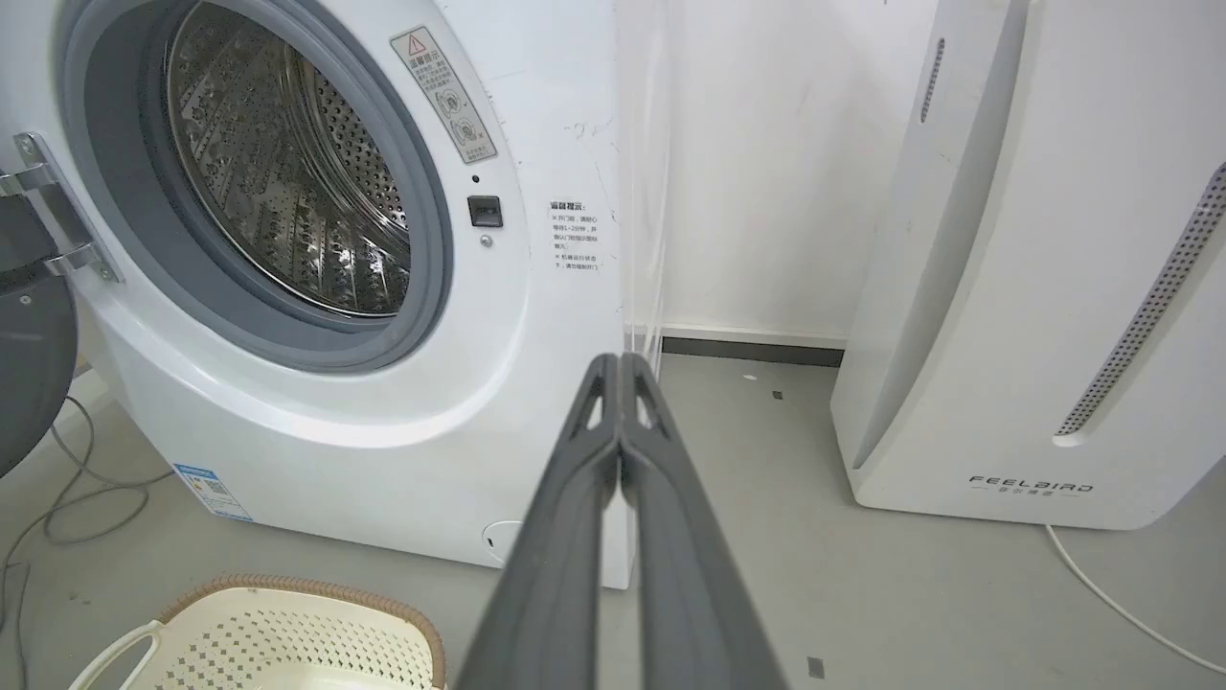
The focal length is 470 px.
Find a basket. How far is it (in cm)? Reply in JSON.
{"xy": [261, 631], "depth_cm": 48.6}
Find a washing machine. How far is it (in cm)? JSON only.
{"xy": [326, 178], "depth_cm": 65.5}
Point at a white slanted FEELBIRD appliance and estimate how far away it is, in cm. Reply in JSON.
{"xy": [1028, 405], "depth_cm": 49.5}
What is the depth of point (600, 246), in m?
0.309
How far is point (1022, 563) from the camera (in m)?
0.591
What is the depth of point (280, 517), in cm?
62.1
